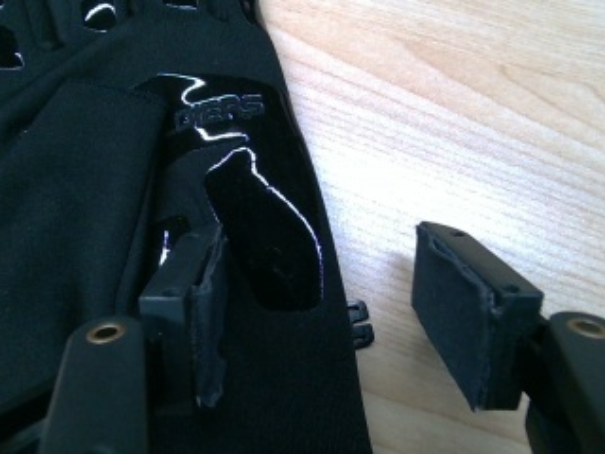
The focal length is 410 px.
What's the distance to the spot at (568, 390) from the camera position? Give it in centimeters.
5.7 centimeters
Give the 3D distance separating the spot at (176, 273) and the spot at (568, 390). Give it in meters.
0.062 meters
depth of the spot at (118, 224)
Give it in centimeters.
9.2 centimeters
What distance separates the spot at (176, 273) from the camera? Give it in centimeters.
7.2 centimeters
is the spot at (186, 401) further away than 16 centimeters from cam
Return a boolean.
false
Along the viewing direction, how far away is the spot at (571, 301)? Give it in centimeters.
11.3 centimeters
